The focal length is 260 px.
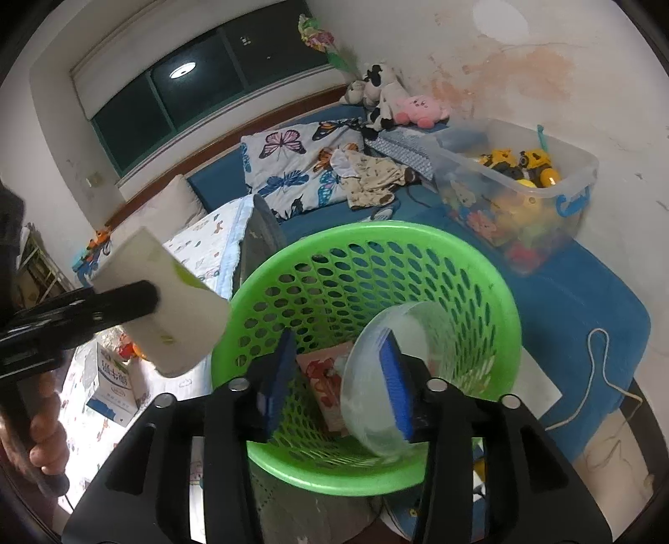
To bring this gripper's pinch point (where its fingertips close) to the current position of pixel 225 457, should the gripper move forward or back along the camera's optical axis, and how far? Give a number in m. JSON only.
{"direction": "back", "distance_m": 0.082}

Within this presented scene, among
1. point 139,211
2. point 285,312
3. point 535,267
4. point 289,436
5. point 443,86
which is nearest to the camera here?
point 289,436

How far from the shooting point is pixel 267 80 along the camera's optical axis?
1.57 m

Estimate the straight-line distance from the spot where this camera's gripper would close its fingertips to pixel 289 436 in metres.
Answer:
0.15

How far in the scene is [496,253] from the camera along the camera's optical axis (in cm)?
55.3

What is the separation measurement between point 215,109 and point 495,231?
2035 millimetres

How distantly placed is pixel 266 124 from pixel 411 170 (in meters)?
0.96

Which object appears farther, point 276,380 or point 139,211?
point 139,211

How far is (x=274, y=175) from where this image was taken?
3.629 feet

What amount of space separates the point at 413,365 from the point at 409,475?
0.09 m

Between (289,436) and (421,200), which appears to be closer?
(289,436)

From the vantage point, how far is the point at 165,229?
107.6 centimetres

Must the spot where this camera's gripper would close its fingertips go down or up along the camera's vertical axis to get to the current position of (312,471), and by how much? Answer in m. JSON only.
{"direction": "down", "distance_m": 0.092}

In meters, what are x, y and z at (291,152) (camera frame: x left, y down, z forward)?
(0.206, -0.532, 1.082)

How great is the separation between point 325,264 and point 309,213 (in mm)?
773

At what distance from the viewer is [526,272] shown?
48.2cm

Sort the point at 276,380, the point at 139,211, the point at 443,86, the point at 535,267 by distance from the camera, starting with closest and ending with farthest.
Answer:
1. the point at 276,380
2. the point at 535,267
3. the point at 443,86
4. the point at 139,211

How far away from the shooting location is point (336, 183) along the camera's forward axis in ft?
3.38

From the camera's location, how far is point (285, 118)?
1340 millimetres

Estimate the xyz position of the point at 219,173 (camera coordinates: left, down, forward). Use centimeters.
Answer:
(59.7, -48.6, 115.0)

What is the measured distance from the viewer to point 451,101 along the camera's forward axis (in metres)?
0.77

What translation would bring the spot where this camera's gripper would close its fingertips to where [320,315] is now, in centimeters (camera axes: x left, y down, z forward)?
(2.3, 2.7, 22.4)

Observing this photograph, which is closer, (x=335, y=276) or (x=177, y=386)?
(x=177, y=386)

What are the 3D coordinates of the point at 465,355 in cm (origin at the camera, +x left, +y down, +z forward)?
(-14.4, 9.6, 25.3)

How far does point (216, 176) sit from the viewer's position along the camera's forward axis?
3.783 feet

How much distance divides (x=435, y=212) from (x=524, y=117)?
1.435 feet

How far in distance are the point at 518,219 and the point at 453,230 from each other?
0.25m
